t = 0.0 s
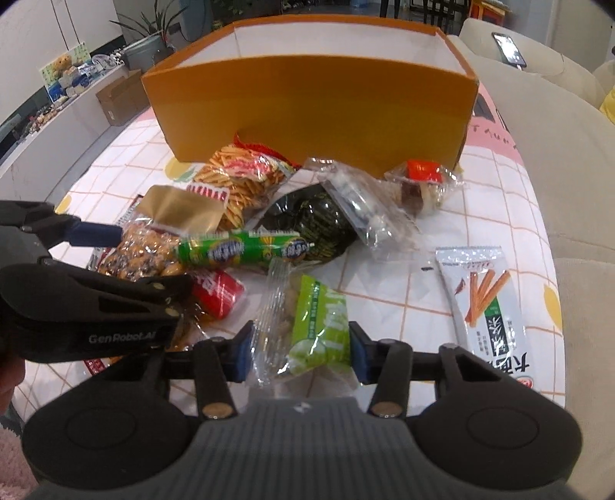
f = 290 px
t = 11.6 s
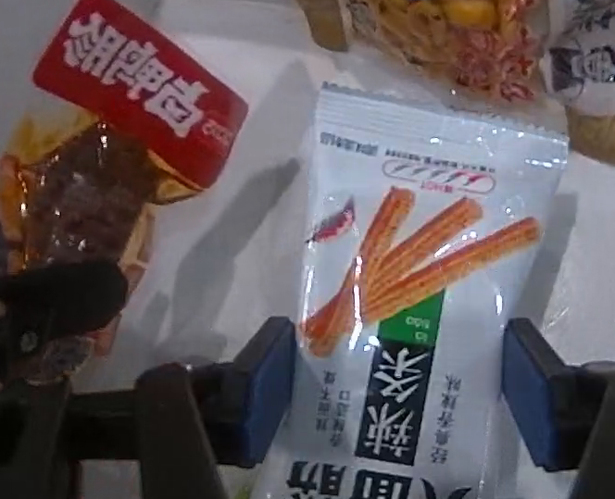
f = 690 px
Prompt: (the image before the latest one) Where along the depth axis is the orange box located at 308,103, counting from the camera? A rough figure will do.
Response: 20 centimetres

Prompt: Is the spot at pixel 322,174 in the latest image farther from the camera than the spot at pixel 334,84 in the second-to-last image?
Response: No

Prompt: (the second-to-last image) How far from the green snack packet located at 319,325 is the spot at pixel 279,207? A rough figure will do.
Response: 12 centimetres

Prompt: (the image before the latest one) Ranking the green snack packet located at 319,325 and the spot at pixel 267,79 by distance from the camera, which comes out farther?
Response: The spot at pixel 267,79

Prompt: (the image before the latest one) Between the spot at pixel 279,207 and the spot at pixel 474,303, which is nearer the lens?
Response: The spot at pixel 474,303

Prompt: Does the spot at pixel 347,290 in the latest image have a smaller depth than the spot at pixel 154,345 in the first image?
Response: No

